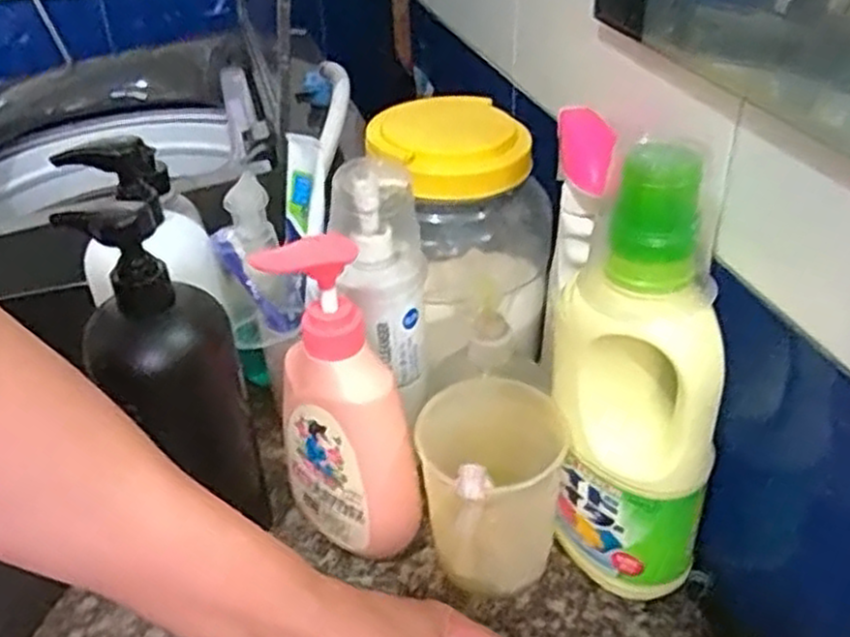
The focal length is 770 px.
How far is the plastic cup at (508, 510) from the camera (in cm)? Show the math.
Edges: (490, 377), (490, 595)
True size ≈ 13.5 cm
Size in pixels = 595 - 377 = 218 px
Distance from the camera = focal length · true size / size in pixels = 770 · 13.5 / 218 = 47.7 cm
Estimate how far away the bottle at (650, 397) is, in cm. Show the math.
Edges: (641, 142), (641, 598)
True size ≈ 26.0 cm
Size in pixels = 598 - 142 = 456 px
Distance from the camera = focal length · true size / size in pixels = 770 · 26.0 / 456 = 43.9 cm
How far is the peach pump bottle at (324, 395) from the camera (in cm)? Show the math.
Edges: (308, 236), (371, 558)
True size ≈ 20.1 cm
Size in pixels = √((371 - 308)² + (558 - 236)²) = 328 px
Distance from the camera = focal length · true size / size in pixels = 770 · 20.1 / 328 = 47.2 cm
